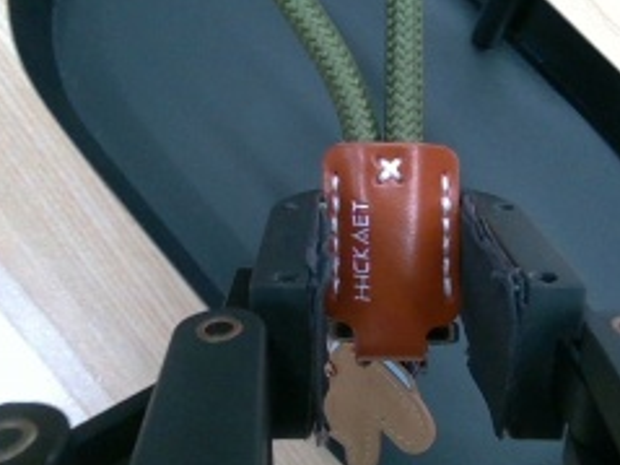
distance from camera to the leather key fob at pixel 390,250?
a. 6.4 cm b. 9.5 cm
b. 9.5 cm
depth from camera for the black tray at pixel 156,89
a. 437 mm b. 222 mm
b. 222 mm
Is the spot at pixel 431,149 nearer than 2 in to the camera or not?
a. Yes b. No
b. No
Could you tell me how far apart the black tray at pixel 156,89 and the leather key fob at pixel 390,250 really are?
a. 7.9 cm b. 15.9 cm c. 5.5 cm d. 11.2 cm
b. 15.9 cm
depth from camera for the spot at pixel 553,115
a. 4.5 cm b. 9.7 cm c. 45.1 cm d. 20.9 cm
d. 20.9 cm
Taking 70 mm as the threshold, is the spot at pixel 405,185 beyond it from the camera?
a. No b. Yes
b. Yes
